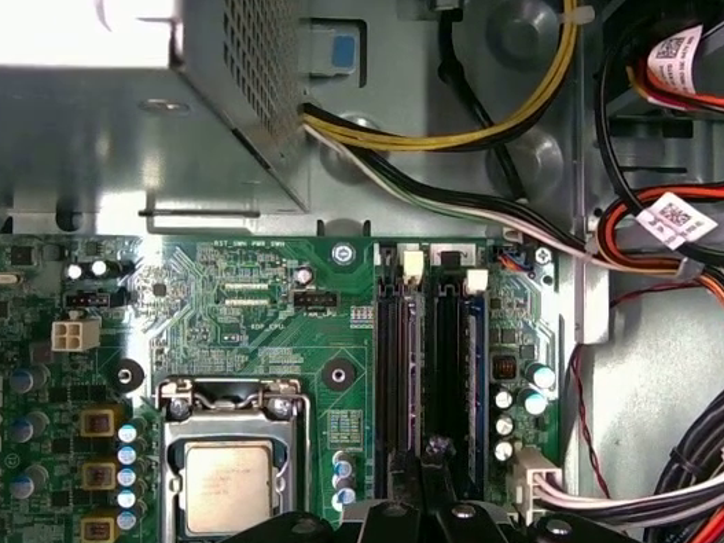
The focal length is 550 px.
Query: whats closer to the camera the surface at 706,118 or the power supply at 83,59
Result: In this photo, of the surface at 706,118 and the power supply at 83,59, the one closer to the camera is the power supply at 83,59.
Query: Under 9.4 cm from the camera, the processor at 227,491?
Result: No.
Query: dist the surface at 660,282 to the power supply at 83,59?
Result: distance from the surface at 660,282 to the power supply at 83,59 is roughly 21.6 cm
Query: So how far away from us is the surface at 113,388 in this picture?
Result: The surface at 113,388 lies at roughly 19.6 cm from the camera.
